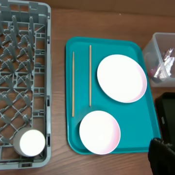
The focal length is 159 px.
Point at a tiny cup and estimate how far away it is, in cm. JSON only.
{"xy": [32, 142], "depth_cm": 34.7}
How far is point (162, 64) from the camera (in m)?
0.509
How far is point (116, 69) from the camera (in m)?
0.580
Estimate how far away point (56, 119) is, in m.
0.484
